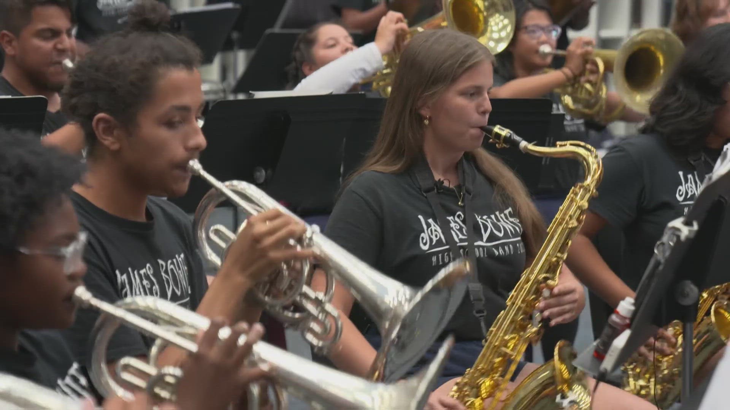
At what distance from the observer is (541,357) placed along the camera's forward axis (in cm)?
839

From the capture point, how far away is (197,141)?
14.8 feet

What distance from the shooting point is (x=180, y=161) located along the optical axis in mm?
4449

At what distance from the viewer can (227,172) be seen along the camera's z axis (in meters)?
7.15

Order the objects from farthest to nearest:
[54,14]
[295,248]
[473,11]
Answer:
[473,11] → [54,14] → [295,248]

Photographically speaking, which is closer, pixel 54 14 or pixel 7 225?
pixel 7 225

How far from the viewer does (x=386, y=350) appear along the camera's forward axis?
4.05 metres

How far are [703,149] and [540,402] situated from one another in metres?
1.49

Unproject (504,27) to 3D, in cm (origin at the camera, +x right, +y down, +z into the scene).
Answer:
(62, -78, 888)

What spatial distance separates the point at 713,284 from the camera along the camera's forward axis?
5.52m

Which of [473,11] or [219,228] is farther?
[473,11]

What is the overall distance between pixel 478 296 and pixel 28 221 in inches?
85.1

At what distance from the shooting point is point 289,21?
37.5 feet

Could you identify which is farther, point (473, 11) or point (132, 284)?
point (473, 11)

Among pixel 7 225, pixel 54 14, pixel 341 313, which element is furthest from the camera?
pixel 54 14

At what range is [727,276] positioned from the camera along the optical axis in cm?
554

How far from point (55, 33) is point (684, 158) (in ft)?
7.04

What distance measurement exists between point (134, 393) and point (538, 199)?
4737mm

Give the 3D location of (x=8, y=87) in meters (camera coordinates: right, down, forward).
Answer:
(-1.20, -0.40, 6.78)

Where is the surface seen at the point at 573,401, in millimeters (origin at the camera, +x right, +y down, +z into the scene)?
(530, 501, 5121)

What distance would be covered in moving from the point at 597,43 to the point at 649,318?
12.9m

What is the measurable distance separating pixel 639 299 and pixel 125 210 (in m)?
1.18

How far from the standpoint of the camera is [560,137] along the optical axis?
8.16m
